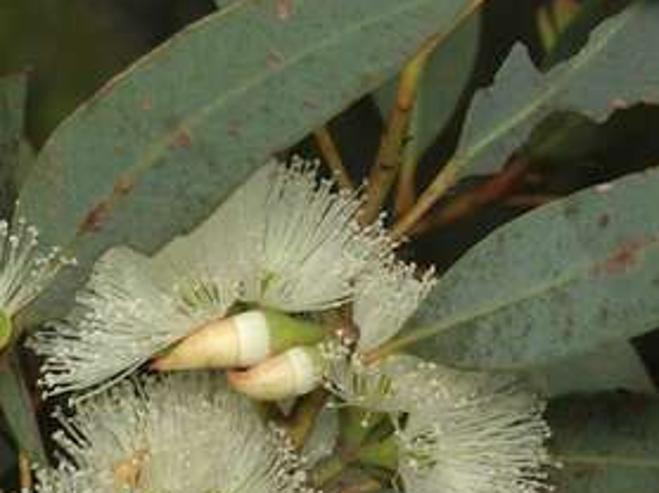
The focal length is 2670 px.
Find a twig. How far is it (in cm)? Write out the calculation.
Pixel: (394, 136)
Endpoints: (368, 221), (430, 43)
Apparent size = sqrt((430 - 368)^2 + (221 - 43)^2) = 188 px
Physical size ≈ 2.1 cm
Depth = focal length * physical size / apparent size = 2670 * 2.1 / 188 = 29.8 cm
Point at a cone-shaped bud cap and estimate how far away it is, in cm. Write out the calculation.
Pixel: (240, 342)
Endpoints: (155, 361), (318, 325)
Apparent size = sqrt((318 - 155)^2 + (361 - 325)^2) = 167 px
Physical size ≈ 1.8 cm
Depth = focal length * physical size / apparent size = 2670 * 1.8 / 167 = 28.8 cm
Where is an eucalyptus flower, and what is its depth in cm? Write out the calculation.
Pixel: (214, 276)
Endpoints: (43, 368), (380, 226)
Apparent size = sqrt((380 - 43)^2 + (368 - 226)^2) = 366 px
Physical size ≈ 4.0 cm
Depth = focal length * physical size / apparent size = 2670 * 4.0 / 366 = 29.2 cm
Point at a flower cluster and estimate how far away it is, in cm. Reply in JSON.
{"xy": [233, 423], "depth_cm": 29.1}
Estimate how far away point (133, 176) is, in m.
0.283
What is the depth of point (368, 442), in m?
0.289
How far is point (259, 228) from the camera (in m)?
0.292
